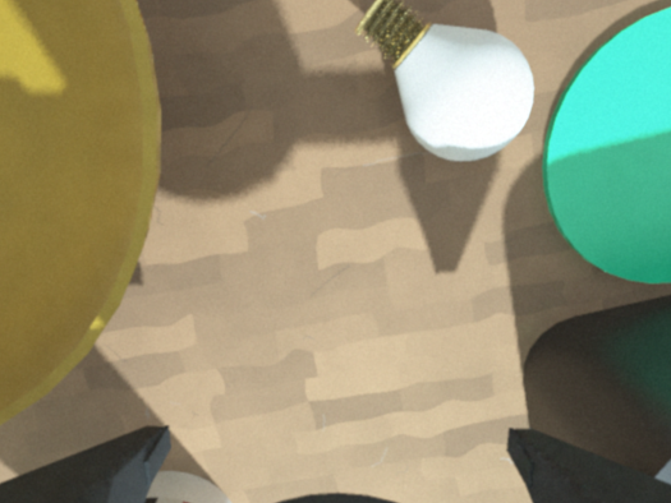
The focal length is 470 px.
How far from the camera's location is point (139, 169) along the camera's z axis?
0.135 m

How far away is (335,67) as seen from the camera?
0.539 ft

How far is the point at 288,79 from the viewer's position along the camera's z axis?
16.5cm

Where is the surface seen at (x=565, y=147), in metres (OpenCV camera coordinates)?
(0.082, -0.037, 0.170)

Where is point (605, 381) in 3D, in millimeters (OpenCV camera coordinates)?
(87, 42, 152)

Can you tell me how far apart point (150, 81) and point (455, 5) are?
0.110m

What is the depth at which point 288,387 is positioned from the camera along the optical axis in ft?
0.637

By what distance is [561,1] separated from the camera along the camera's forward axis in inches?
6.37

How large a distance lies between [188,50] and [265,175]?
4.9 cm

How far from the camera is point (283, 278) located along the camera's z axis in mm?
183

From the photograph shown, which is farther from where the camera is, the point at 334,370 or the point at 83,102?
the point at 334,370

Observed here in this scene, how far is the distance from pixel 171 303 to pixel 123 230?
2.03 inches

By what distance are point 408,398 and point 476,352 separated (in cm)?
3.4

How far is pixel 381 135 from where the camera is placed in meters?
0.171

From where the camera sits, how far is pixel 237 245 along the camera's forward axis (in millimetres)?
179

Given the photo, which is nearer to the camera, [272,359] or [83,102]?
[83,102]
